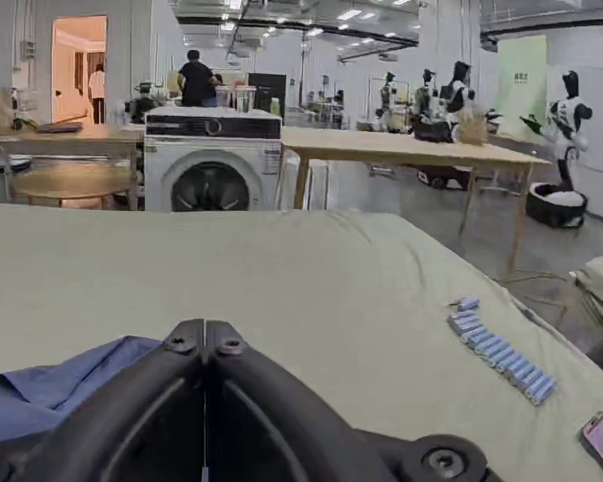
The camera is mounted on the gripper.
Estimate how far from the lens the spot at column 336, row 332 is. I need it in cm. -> 58.5 cm
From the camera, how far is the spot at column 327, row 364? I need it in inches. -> 20.1 in
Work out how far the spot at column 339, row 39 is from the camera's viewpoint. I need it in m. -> 7.017 m
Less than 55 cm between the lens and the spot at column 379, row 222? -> nope
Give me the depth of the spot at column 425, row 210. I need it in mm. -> 3299 mm
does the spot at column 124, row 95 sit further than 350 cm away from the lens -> yep
